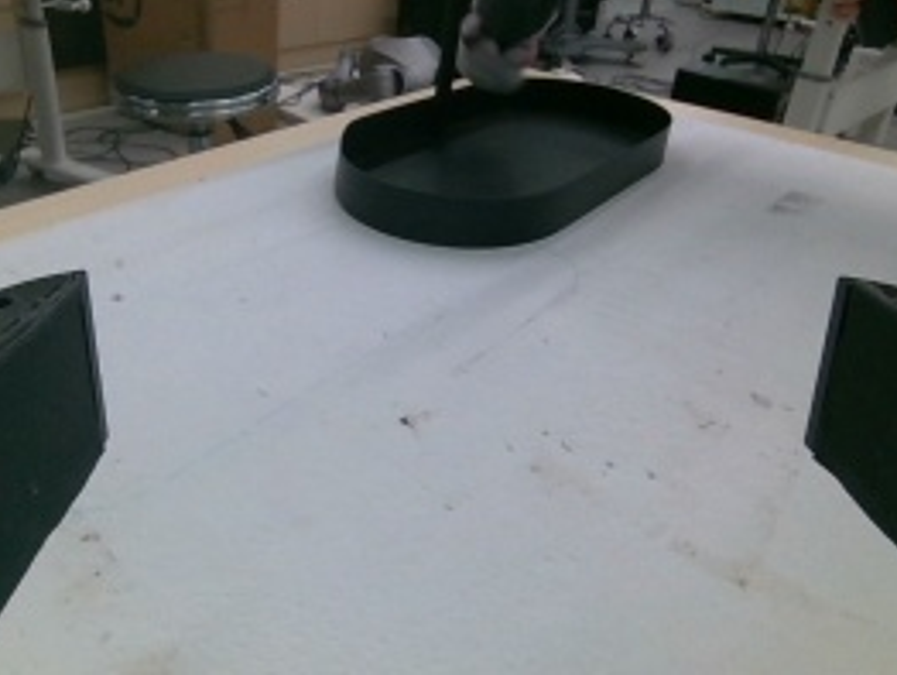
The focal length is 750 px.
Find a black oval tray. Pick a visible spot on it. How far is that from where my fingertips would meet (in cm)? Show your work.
Where the fingertips would meet: pixel (443, 312), depth ≈ 11.4 cm
Black oval tray: pixel (474, 169), depth ≈ 51.0 cm
Ahead = object depth - fingertip depth = 51.0 - 11.4 = 39.6 cm
Right of the fingertips ≈ 5.4 cm
Down from the fingertips ≈ -7.2 cm
Total distance = √(ahead² + right² + down²) = √(39.6² + 5.4² + (-7.2)²) = 40.6 cm
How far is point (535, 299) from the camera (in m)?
0.36
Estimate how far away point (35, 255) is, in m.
0.38
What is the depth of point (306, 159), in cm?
51.5
